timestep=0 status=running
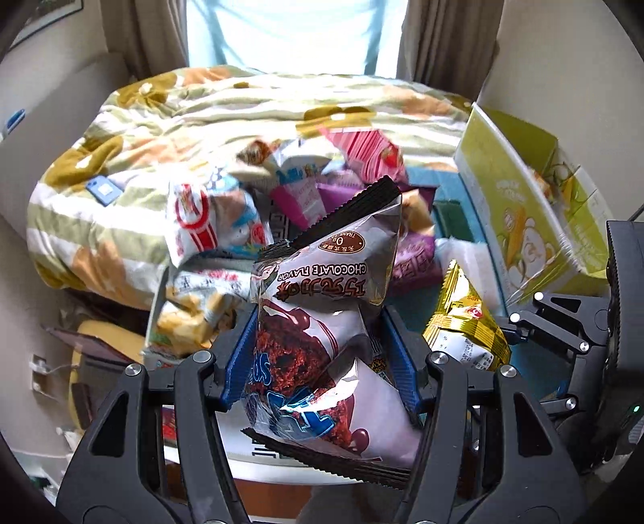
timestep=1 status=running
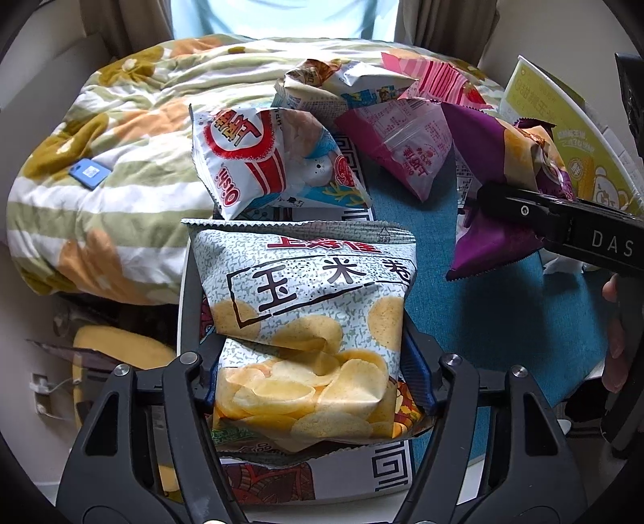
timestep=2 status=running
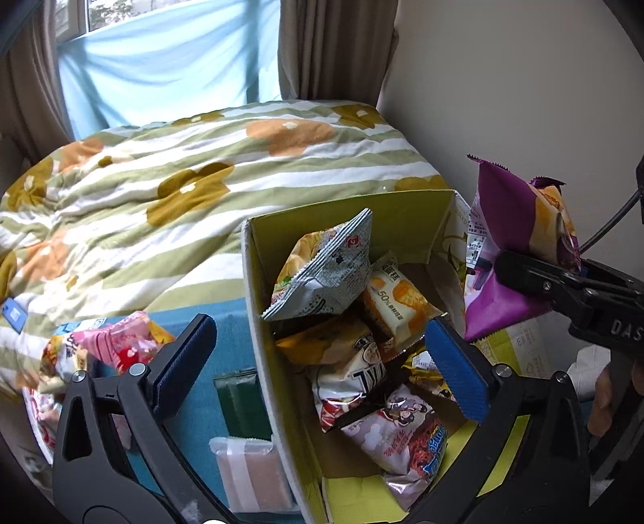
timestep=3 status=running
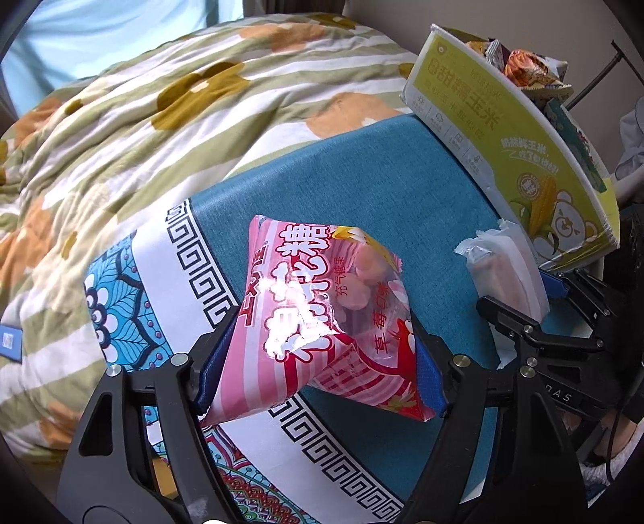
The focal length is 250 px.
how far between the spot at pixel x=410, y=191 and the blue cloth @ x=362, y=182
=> approx 5cm
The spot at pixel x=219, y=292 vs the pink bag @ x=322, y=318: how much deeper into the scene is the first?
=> That's about 9cm.
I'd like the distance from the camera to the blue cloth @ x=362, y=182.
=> Looks like 22cm.
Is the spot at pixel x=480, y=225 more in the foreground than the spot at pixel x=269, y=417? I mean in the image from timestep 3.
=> no
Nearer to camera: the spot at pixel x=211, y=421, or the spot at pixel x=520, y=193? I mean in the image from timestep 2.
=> It looks like the spot at pixel x=520, y=193 is nearer.
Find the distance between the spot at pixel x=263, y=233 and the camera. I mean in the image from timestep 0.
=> The depth is 25cm.
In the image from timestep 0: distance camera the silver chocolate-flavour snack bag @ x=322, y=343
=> 8cm or so.
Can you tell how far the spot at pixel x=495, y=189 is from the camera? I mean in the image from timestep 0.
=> It's roughly 26cm from the lens.
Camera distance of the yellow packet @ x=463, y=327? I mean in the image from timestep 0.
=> About 13cm.
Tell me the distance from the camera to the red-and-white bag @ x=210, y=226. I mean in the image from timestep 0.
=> It's roughly 21cm from the lens.
